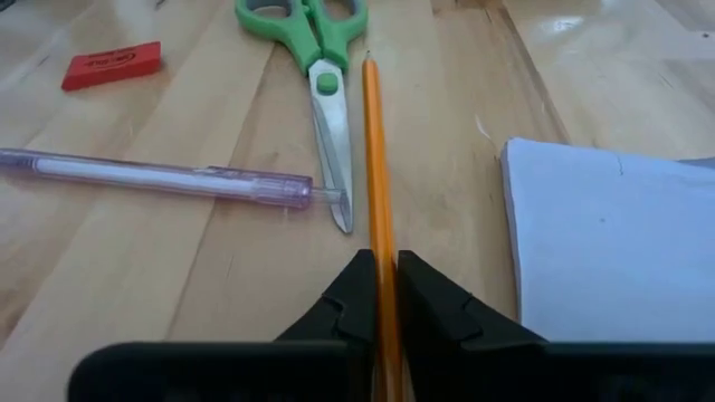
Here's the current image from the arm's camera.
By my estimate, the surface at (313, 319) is 6.5 cm from the camera.
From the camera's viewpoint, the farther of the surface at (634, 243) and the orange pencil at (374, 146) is the orange pencil at (374, 146).
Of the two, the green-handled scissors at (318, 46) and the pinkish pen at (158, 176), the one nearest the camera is the pinkish pen.
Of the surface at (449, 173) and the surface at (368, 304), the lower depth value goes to the surface at (368, 304).
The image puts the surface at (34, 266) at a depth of 12.0 cm.
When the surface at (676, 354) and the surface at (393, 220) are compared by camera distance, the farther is the surface at (393, 220).
